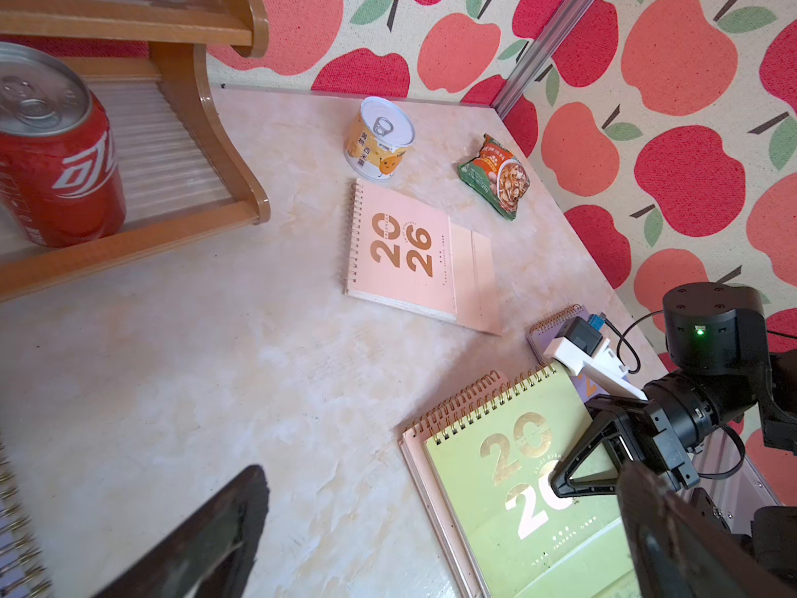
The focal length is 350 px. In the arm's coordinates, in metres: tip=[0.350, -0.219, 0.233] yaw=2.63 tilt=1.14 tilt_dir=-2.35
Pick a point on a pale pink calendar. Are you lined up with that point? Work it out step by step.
Pale pink calendar: at (434, 496)
Spot straight below the gripper: (286, 514)
Offset right in the image ≈ 0.118 m
Offset up in the image ≈ 0.015 m
Image right, in the arm's axes = (cos(yaw), sin(yaw)) = (cos(2.63), sin(2.63)) = (-0.872, 0.490)
Image up, in the arm's axes = (-sin(yaw), cos(yaw)) = (-0.490, -0.872)
Move = offset right × image right + offset up × image up = 0.118 × (-0.872, 0.490) + 0.015 × (-0.490, -0.872) = (-0.110, 0.045) m
Goal = tip + move = (0.350, -0.219) + (-0.110, 0.045) = (0.240, -0.174) m
Distance to move = √((-0.110)² + 0.045²) = 0.119 m
Lined up (within 0.02 m)? 0.119 ≥ 0.02, so no
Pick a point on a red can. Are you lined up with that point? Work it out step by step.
Red can: at (40, 152)
Spot straight below the gripper: (286, 514)
Offset right in the image ≈ -0.175 m
Offset up in the image ≈ 0.139 m
Image right, in the arm's axes = (cos(yaw), sin(yaw)) = (cos(2.63), sin(2.63)) = (-0.872, 0.490)
Image up, in the arm's axes = (-sin(yaw), cos(yaw)) = (-0.490, -0.872)
Move = offset right × image right + offset up × image up = -0.175 × (-0.872, 0.490) + 0.139 × (-0.490, -0.872) = (0.084, -0.207) m
Goal = tip + move = (0.350, -0.219) + (0.084, -0.207) = (0.434, -0.426) m
Distance to move = √(0.084² + (-0.207)²) = 0.223 m
Lined up (within 0.02 m)? 0.223 ≥ 0.02, so no
